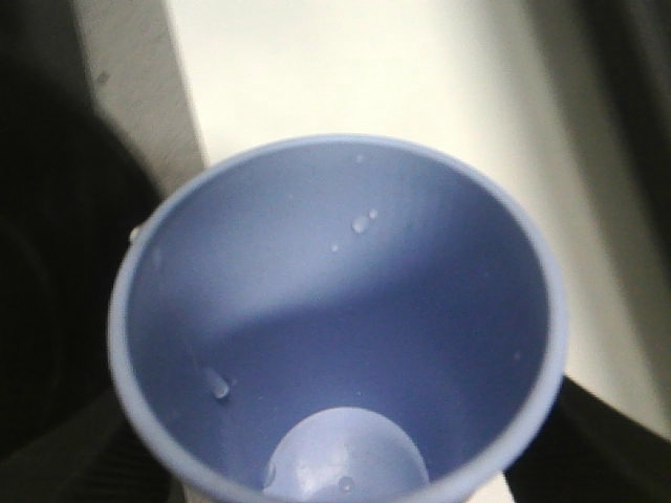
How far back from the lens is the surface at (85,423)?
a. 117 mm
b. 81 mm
b. 81 mm
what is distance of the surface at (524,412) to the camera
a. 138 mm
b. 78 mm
b. 78 mm
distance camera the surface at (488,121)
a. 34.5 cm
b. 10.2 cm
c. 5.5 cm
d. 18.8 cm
a. 34.5 cm
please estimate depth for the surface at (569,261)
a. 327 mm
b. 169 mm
a. 327 mm
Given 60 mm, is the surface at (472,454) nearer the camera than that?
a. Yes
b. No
b. No
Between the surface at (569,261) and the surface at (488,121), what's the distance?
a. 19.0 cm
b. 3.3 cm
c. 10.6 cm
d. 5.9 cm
c. 10.6 cm
